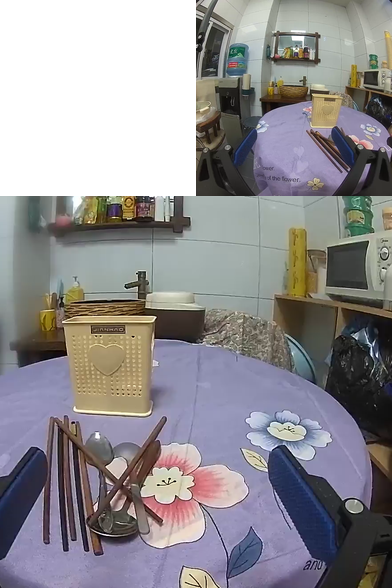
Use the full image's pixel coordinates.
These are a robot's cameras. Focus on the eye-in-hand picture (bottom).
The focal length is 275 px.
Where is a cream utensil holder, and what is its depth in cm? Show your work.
Pixel: (110, 365)
Edge pixels: (69, 366), (151, 366)
Apparent size = 151 − 69 = 82 px
Actual size ≈ 13.1 cm
Depth = focal length × actual size ÷ apparent size = 275 × 13.1 ÷ 82 = 43.9 cm
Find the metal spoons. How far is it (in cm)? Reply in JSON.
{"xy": [99, 449], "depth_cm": 32.4}
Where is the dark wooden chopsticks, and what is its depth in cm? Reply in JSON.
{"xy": [68, 484], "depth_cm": 27.6}
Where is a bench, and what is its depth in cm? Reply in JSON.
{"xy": [248, 336], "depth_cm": 101.2}
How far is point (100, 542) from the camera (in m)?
0.201
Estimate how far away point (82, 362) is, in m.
0.418
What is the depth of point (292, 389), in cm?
54.0
